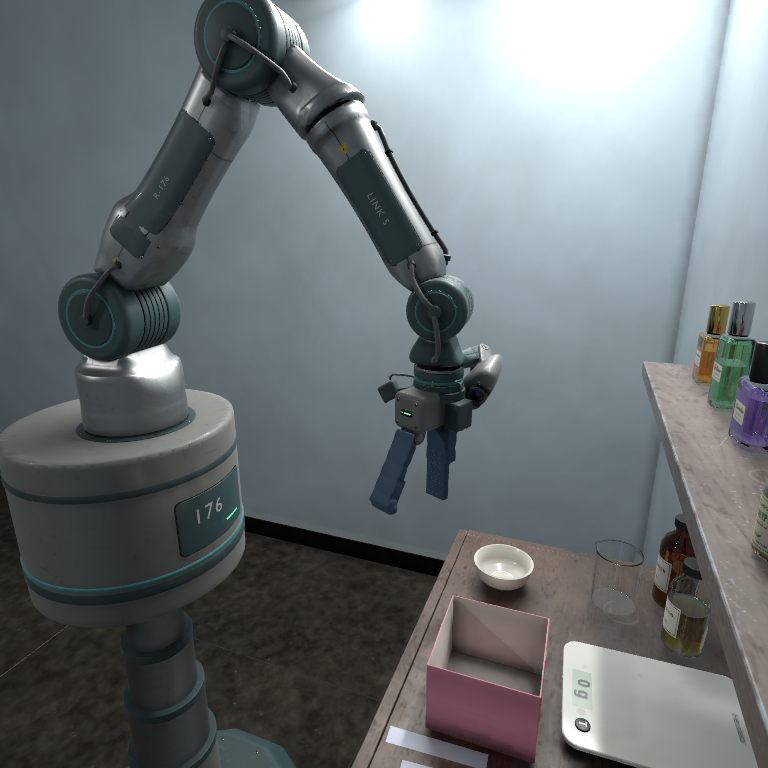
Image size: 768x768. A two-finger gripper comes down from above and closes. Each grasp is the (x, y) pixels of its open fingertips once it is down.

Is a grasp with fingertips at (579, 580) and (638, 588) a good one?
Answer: No

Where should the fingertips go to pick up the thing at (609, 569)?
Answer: [[587, 570], [648, 584]]

